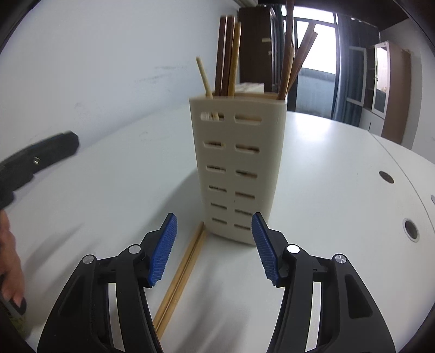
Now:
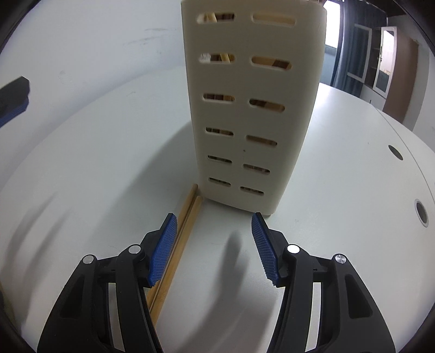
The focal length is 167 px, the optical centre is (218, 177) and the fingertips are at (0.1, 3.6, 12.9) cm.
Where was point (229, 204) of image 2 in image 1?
[228, 239]
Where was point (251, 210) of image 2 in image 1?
[246, 244]
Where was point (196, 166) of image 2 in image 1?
[202, 205]
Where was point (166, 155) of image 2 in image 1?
[178, 197]
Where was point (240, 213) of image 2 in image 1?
[238, 244]
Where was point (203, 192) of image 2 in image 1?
[208, 227]
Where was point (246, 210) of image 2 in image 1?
[242, 243]
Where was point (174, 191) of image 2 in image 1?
[184, 228]
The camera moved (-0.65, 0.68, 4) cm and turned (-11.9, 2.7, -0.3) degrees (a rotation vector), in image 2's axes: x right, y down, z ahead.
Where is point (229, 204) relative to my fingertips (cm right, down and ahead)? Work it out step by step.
Match in image 1: (228, 239)
Lens distortion: small
Without the rotation = (228, 239) rotated by (11.9, -2.7, 0.3) degrees = (220, 202)
Shift in x = 220 - 229 = -9 px, too small to triangulate
Depth by eye ≈ 14.0 cm
Right of the camera = (x - centre x) * depth / focal length = (229 - 218) * 14.0 / 167 = 0.9 cm
Down from the camera = (y - centre y) * depth / focal length = (204 - 177) * 14.0 / 167 = 2.3 cm
From the fingertips = (right, down, depth) - fingertips = (0.9, 2.3, 14.0) - (0.1, 3.6, 12.9) = (0.8, -1.3, 1.1) cm
Would the fingertips close on that exact spot? maybe
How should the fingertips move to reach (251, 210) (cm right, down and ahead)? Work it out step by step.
Match in image 1: (246, 244)
Lens distortion: too large to triangulate
Depth by eye ≈ 13.5 cm
Right of the camera ≈ 2.8 cm
Down from the camera ≈ 2.8 cm
From the fingertips = (right, down, depth) - fingertips = (2.8, 2.8, 13.5) - (0.1, 3.6, 12.9) = (2.7, -0.8, 0.6) cm
Would the fingertips close on that exact spot? maybe
